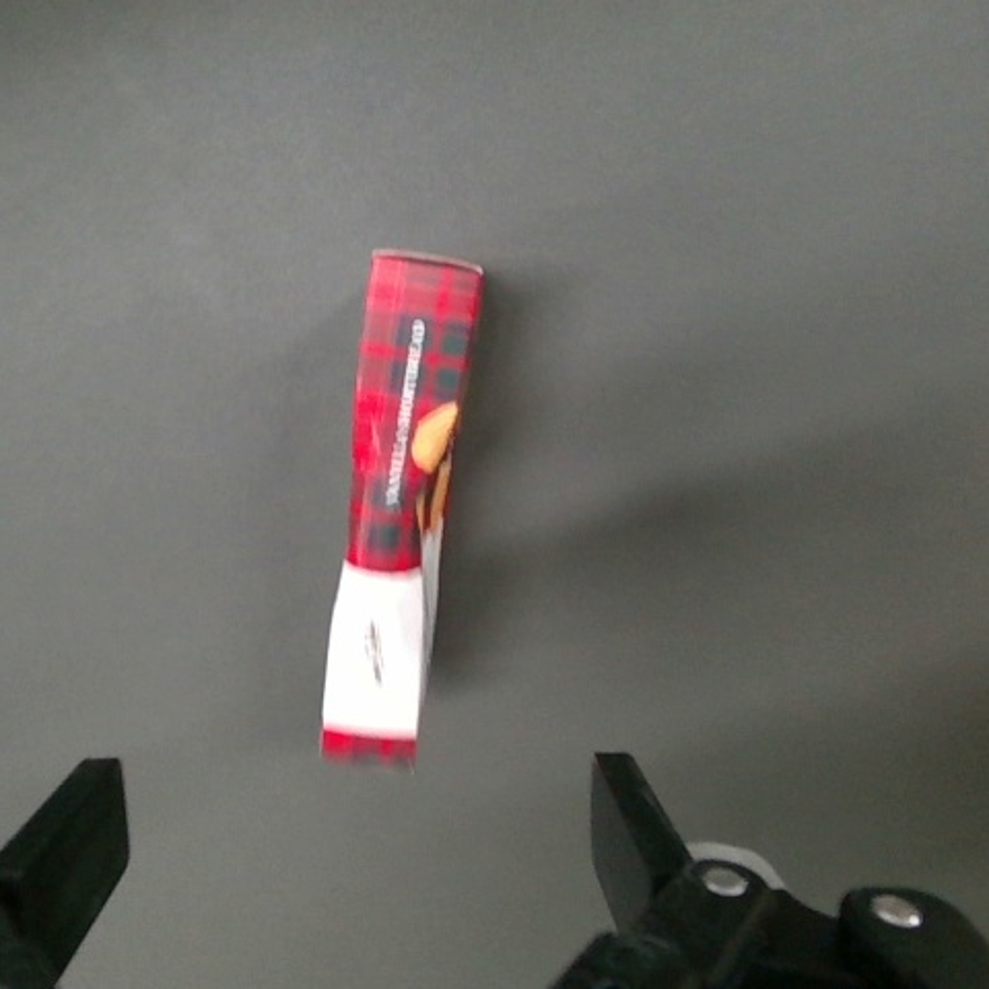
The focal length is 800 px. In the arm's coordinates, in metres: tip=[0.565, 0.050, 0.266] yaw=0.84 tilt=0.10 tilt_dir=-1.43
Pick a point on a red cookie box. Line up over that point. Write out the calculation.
Red cookie box: pixel (402, 505)
Going straight down, the gripper lands at: (403, 547)
Error right in the image ≈ 0.000 m
Error up in the image ≈ 0.016 m
Image right, in the arm's axes = (cos(yaw), sin(yaw)) = (cos(0.84), sin(0.84)) = (0.667, 0.745)
Image up, in the arm's axes = (-sin(yaw), cos(yaw)) = (-0.745, 0.667)
Move = error right * image right + error up * image up = 0.000 * (0.667, 0.745) + 0.016 * (-0.745, 0.667) = (-0.012, 0.011) m
Goal = tip + move = (0.565, 0.050) + (-0.012, 0.011) = (0.553, 0.061) m
Distance to move = sqrt((-0.012)^2 + 0.011^2) = 0.016 m
Already lined up (within 0.02 m)? 0.016 < 0.02, so yes
